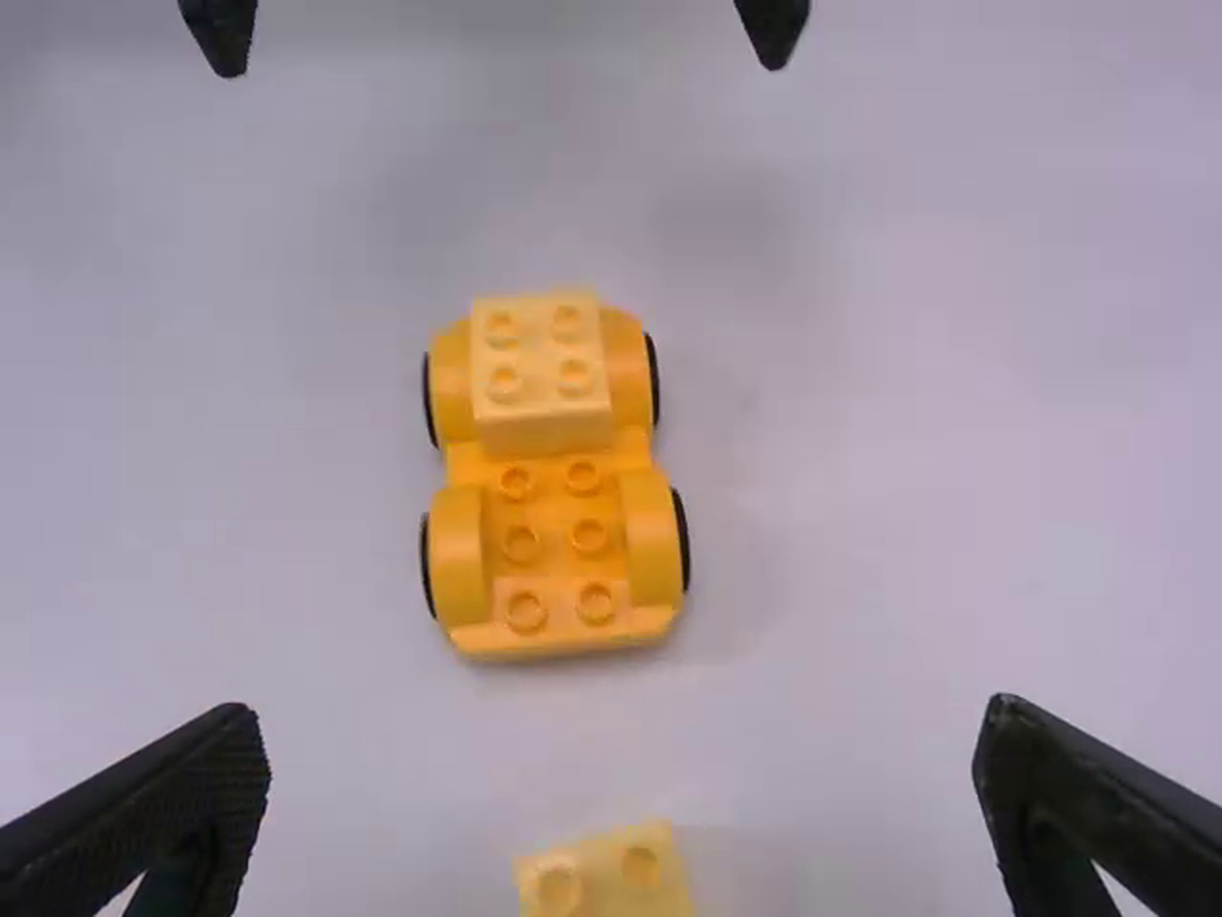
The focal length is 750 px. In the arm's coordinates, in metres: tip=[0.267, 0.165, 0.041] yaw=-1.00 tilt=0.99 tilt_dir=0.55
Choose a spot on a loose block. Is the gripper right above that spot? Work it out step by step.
Loose block: at (606, 875)
Spot straight below the gripper: (610, 815)
Error right in the image ~ -0.001 m
Error up in the image ~ -0.013 m
Image right, in the arm's axes = (cos(yaw), sin(yaw)) = (cos(-1.00), sin(-1.00)) = (0.540, -0.841)
Image up, in the arm's axes = (-sin(yaw), cos(yaw)) = (0.841, 0.540)
Move = error right * image right + error up * image up = -0.001 * (0.540, -0.841) + (-0.013) * (0.841, 0.540) = (-0.011, -0.006) m
New position = tip + move = (0.267, 0.165) + (-0.011, -0.006) = (0.256, 0.159) m
Distance to move = sqrt((-0.011)**2 + (-0.006)**2) = 0.013 m
Lined up (within 0.02 m)? 0.013 < 0.02, so yes
